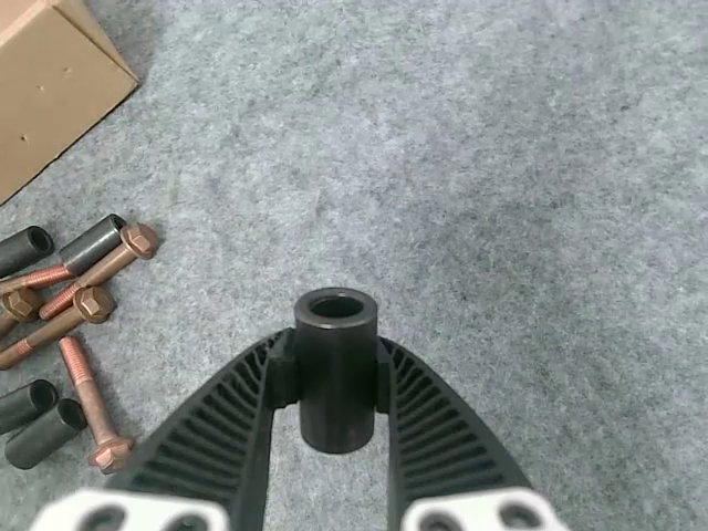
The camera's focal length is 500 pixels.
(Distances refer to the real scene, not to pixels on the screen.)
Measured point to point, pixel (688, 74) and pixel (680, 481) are 170 millimetres apart.
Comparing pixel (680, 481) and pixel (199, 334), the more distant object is pixel (199, 334).
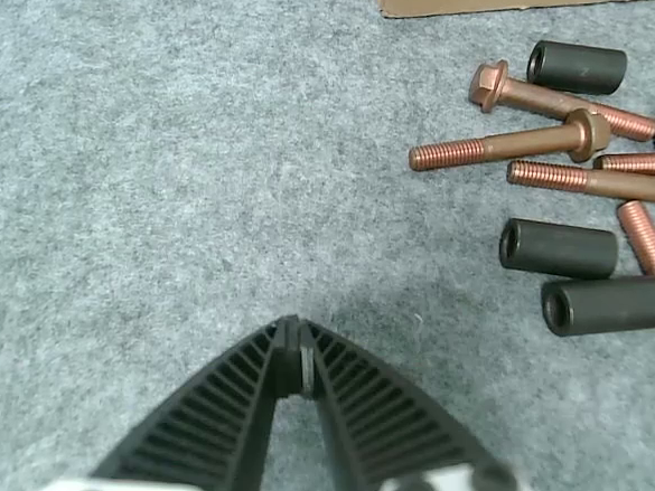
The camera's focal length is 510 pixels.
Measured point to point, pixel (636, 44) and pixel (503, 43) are 52 millimetres apart.
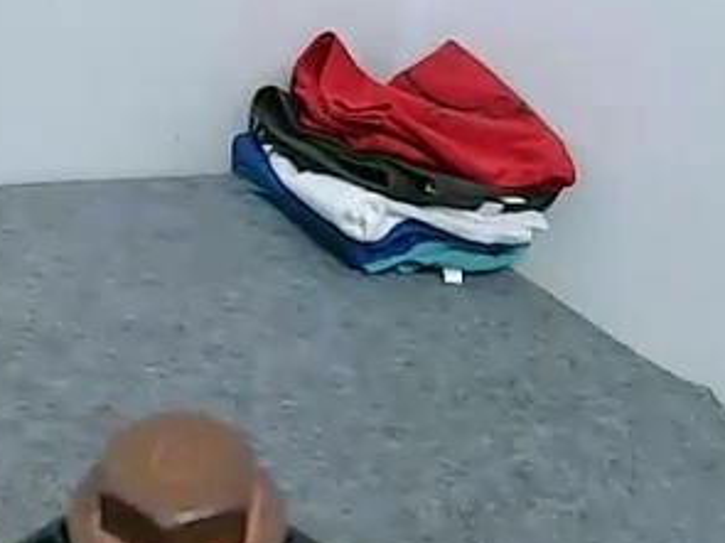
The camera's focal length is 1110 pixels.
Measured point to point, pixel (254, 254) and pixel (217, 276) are 34 millimetres apart.
